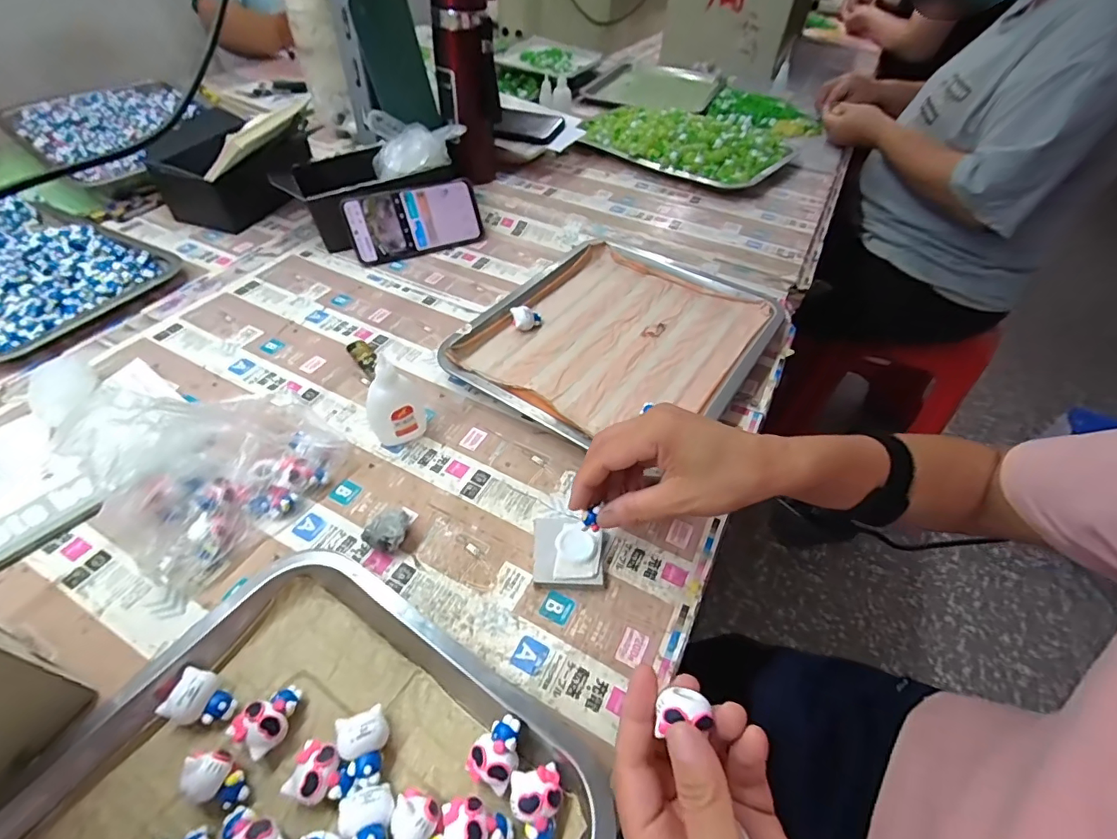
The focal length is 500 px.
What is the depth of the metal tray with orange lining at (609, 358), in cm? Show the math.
Endpoints: (437, 358), (783, 314)
Actual size ≈ 37.8 cm
Apparent size = √((783 − 437)² + (358 − 314)²) = 349 px
Distance from the camera = focal length × actual size ÷ apparent size = 500 × 37.8 ÷ 349 = 54.2 cm
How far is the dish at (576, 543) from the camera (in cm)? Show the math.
Endpoints: (555, 543), (596, 543)
Actual size ≈ 2.9 cm
Apparent size = 596 − 555 = 41 px
Distance from the camera = focal length × actual size ÷ apparent size = 500 × 2.9 ÷ 41 = 35.4 cm
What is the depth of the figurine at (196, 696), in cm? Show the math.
Endpoints: (156, 707), (237, 707)
Actual size ≈ 4.5 cm
Apparent size = 237 − 156 = 81 px
Distance from the camera = focal length × actual size ÷ apparent size = 500 × 4.5 ÷ 81 = 27.8 cm
